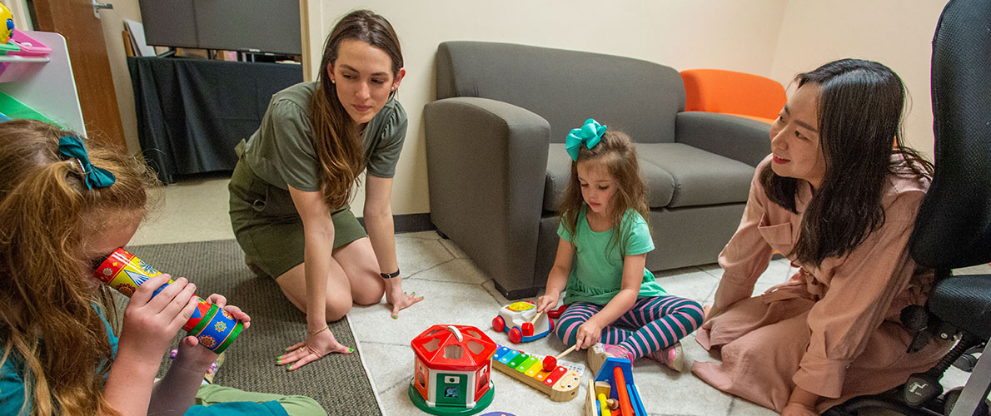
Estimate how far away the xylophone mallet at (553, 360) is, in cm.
118.8
